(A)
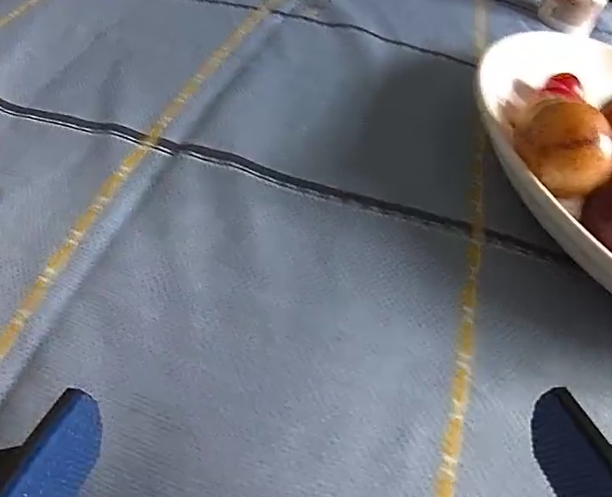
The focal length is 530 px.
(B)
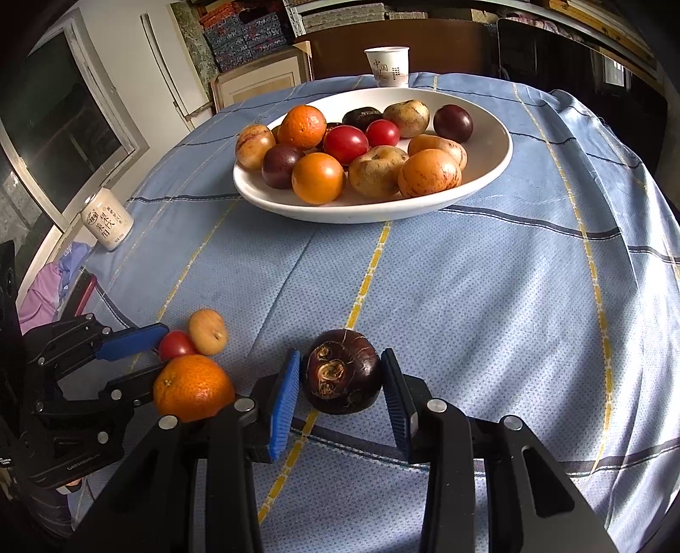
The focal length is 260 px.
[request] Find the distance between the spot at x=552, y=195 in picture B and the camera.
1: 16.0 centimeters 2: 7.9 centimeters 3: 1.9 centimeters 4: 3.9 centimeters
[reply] 1
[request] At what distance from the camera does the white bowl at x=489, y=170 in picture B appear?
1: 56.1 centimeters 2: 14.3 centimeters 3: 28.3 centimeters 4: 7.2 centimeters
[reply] 2
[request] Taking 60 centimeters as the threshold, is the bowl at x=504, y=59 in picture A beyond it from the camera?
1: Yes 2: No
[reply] 2
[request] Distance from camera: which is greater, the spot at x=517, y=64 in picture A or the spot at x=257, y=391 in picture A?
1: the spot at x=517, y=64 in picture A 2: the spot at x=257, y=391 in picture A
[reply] 1
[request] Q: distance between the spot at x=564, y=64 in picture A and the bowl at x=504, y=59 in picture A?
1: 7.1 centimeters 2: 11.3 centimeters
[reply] 1
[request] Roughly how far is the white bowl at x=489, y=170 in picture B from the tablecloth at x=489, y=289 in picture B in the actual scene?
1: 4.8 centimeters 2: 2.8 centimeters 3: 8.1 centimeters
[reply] 3
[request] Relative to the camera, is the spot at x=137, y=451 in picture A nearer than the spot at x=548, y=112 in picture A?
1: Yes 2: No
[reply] 1
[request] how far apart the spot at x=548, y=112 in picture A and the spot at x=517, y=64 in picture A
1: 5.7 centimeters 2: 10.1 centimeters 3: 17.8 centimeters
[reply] 2
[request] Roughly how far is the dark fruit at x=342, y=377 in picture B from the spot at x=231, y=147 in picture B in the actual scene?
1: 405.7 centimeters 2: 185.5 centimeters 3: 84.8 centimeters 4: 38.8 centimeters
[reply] 4
